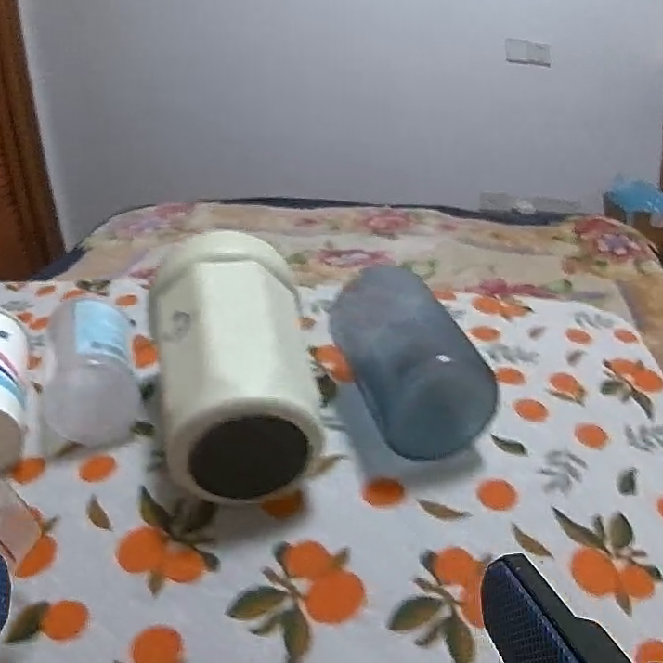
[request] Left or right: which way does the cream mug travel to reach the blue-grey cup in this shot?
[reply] right
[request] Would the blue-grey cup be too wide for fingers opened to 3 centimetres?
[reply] yes
